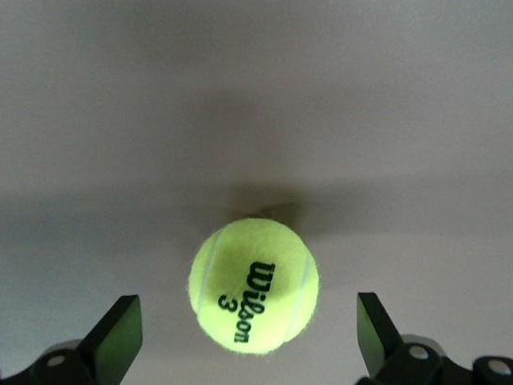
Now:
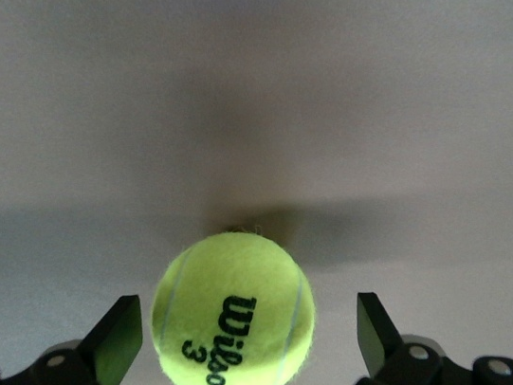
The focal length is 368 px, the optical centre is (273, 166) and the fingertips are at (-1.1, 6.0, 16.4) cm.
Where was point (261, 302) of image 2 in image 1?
[279, 267]
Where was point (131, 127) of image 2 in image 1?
[165, 130]
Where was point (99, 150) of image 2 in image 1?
[137, 148]
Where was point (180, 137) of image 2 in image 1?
[206, 137]
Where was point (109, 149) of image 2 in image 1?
[146, 147]
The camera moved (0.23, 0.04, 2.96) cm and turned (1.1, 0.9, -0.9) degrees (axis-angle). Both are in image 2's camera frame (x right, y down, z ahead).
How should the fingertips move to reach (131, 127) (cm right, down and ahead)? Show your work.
Match in image 1: (165, 130)
Lens distortion: small
Without the rotation = (165, 130) rotated by (-1.1, -0.9, 0.9) degrees = (159, 135)
Disparity in x = 159 - 131 = 28 px
Pixels from centre = 159 - 273 = -114 px
Depth = (focal length × move right - pixels from centre × move ahead) / disparity = (368 × 0.23 - (-114) × 2.96) / 28 = (84.64 - (-337.44)) / 28 = 422.08 / 28 = 15.1 cm
Right of the camera = (x - centre x) × depth / focal length = (131 - 273) × 15.1 / 368 = -5.8 cm
Down from the camera = (y - centre y) × depth / focal length = (127 - 166) × 15.1 / 368 = -1.6 cm
Offset = (right, down, depth) - fingertips = (-5.8, -1.6, 15.1) - (-1.1, 6.0, 16.4) = (-4.7, -7.6, -1.3) cm
Between the fingers? no
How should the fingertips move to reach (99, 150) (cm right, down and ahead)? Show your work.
Match in image 1: (137, 148)
Lens distortion: small
Without the rotation = (137, 148) rotated by (-1.1, -0.9, 0.9) degrees = (131, 153)
Disparity in x = 131 - 99 = 32 px
Pixels from centre = 131 - 273 = -142 px
Depth = (focal length × move right - pixels from centre × move ahead) / disparity = (368 × 0.23 - (-142) × 2.96) / 32 = (84.64 - (-420.32)) / 32 = 504.96 / 32 = 15.8 cm
Right of the camera = (x - centre x) × depth / focal length = (99 - 273) × 15.8 / 368 = -7.5 cm
Down from the camera = (y - centre y) × depth / focal length = (150 - 166) × 15.8 / 368 = -0.7 cm
Offset = (right, down, depth) - fingertips = (-7.5, -0.7, 15.8) - (-1.1, 6.0, 16.4) = (-6.4, -6.7, -0.6) cm
Between the fingers? no
